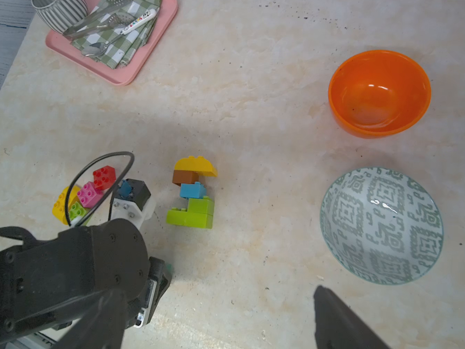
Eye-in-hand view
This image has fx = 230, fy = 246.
To keep a napkin apart from the green-patterned bowl located at (382, 225), which side of the photo, left or right, should it be placed on?
left
Suppose the green-patterned bowl located at (382, 225) gets nudged to the left in the picture; would it end up more centred?
yes
Pushing the orange bowl located at (379, 94) leftward: does that bring it nearer the image centre?
yes
If this photo were cut into a left photo and a right photo, which one, left or right, would the orange bowl located at (379, 94) mostly be missing from?
left
